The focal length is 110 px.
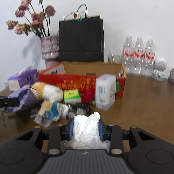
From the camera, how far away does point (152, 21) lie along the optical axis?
450mm

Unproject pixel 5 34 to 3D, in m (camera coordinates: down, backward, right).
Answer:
(-0.599, -0.791, -0.878)

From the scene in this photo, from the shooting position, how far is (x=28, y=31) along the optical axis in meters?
0.526

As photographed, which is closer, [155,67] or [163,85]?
[163,85]

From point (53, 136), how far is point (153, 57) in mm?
616

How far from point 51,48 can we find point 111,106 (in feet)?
1.650

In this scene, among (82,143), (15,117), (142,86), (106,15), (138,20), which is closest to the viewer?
(82,143)

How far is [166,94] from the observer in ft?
1.161

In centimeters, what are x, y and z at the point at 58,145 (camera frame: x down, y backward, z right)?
(3.8, -5.9, -1.9)

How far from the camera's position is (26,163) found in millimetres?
37

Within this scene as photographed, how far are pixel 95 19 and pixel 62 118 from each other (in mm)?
479

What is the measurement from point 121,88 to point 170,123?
18.8cm

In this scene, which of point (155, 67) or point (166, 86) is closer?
point (166, 86)

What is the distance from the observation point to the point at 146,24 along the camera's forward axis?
18.54 inches

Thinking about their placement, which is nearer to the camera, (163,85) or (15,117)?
(15,117)

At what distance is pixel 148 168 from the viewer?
0.111 ft

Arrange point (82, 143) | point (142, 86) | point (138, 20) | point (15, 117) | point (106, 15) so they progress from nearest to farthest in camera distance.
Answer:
point (82, 143)
point (15, 117)
point (142, 86)
point (138, 20)
point (106, 15)

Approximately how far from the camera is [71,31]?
0.532m

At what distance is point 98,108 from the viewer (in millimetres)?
291

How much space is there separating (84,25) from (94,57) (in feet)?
0.612

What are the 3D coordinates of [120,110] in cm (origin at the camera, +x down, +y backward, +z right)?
(6.5, -28.0, 9.3)

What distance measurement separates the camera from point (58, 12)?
59.3cm

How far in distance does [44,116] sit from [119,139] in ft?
0.731
